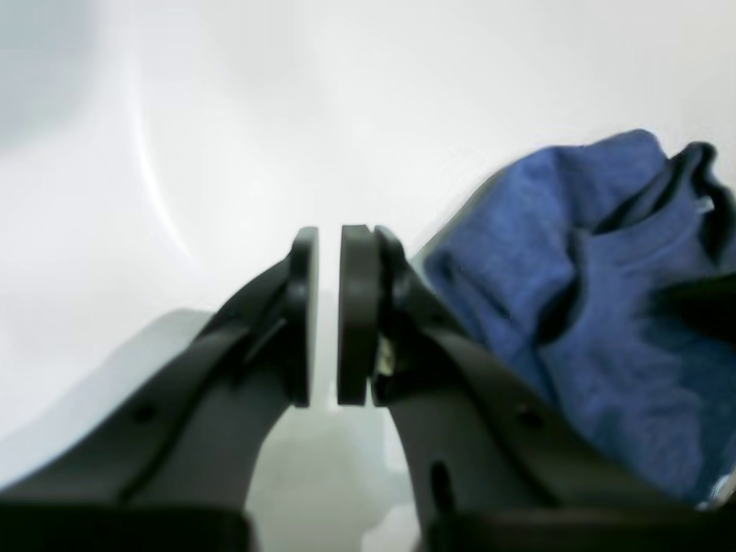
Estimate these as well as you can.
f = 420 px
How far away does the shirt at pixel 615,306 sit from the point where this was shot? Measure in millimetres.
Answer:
308 mm
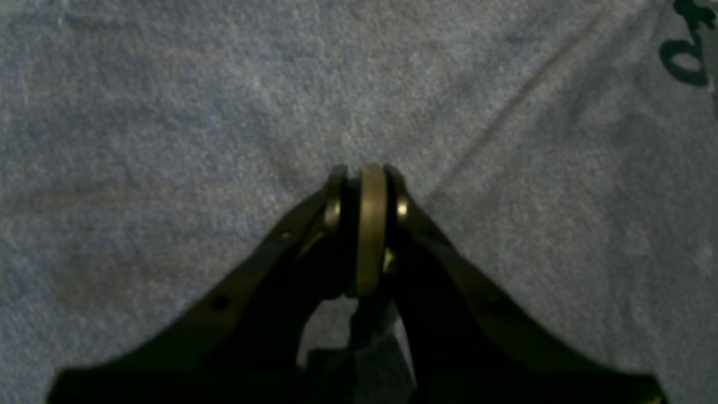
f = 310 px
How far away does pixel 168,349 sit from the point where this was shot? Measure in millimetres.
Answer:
52 mm
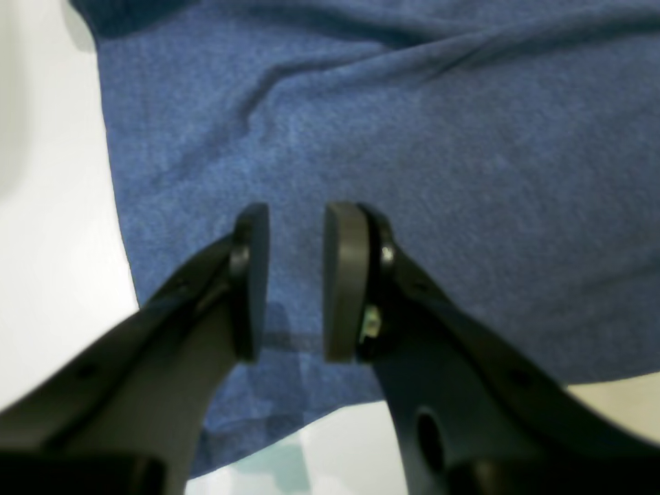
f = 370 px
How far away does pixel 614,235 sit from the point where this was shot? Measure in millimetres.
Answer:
220 mm
